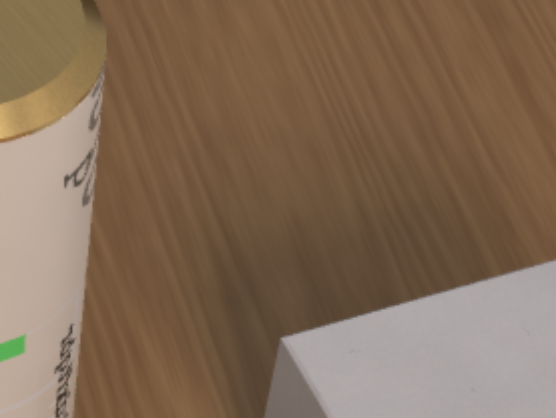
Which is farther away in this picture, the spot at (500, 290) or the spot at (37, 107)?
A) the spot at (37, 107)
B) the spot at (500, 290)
B)
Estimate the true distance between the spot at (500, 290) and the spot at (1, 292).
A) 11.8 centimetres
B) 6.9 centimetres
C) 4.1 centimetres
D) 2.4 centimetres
A)
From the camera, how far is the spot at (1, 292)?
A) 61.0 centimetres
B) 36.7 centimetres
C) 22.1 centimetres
B)
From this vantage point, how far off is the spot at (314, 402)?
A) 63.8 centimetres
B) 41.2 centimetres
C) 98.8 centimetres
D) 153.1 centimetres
B)
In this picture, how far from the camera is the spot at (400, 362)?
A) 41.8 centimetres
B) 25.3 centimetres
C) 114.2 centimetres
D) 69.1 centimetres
A)
